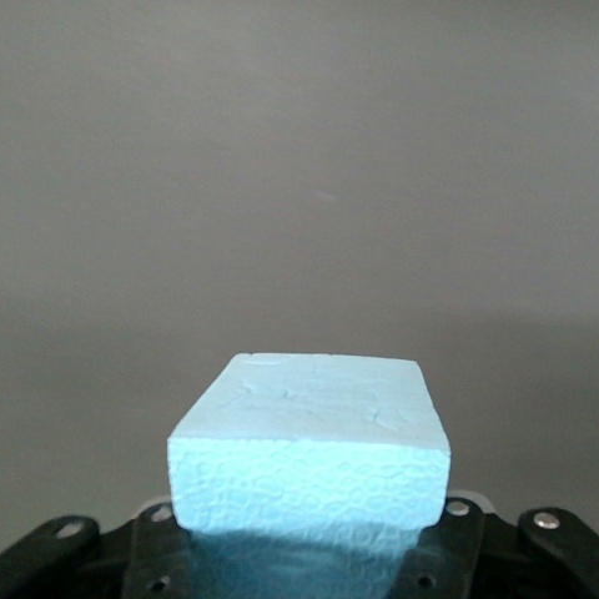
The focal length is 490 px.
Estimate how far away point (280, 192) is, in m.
0.512
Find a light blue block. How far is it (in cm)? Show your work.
Position in the image: (307, 448)
Opposite edges: (169, 439), (450, 459)
Span in the image = √((450 - 169)² + (459 - 439)²) = 282 px
Actual span ≈ 6.2 cm
Distance = focal length · actual span / span in the image = 490 · 6.2 / 282 = 10.8 cm
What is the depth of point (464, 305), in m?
0.535
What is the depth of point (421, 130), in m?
0.490
